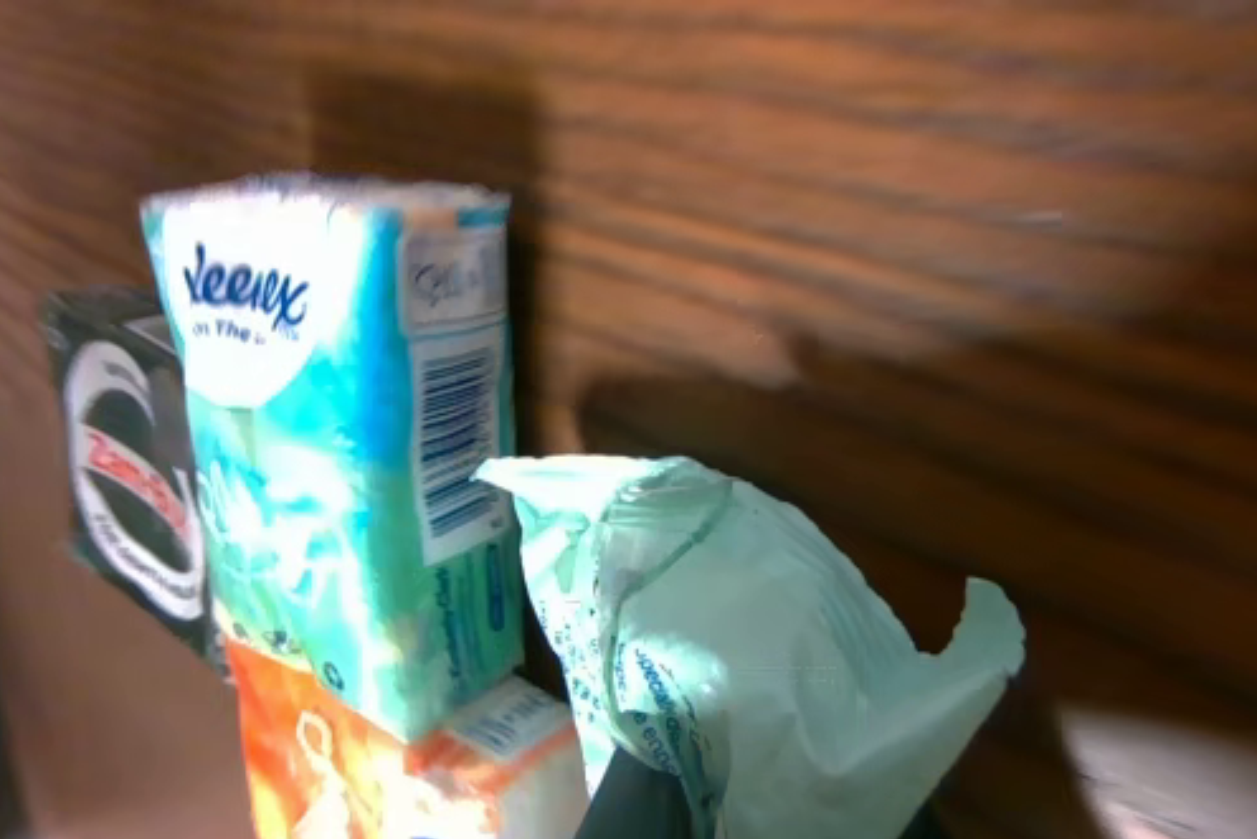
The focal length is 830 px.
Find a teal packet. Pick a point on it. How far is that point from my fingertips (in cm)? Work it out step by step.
Where the fingertips would meet: at (728, 755), depth ~ 9.5 cm
Teal packet: at (328, 277), depth ~ 10.0 cm
Forward = object depth - fingertip depth = 10.0 - 9.5 = 0.5 cm
Right of the fingertips ~ -4.9 cm
Down from the fingertips ~ -5.6 cm
Total distance = sqrt(forward**2 + right**2 + down**2) = sqrt(0.5**2 + (-4.9)**2 + (-5.6)**2) = 7.5 cm
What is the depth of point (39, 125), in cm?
19.6
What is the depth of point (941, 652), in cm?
9.7
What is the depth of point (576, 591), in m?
0.091
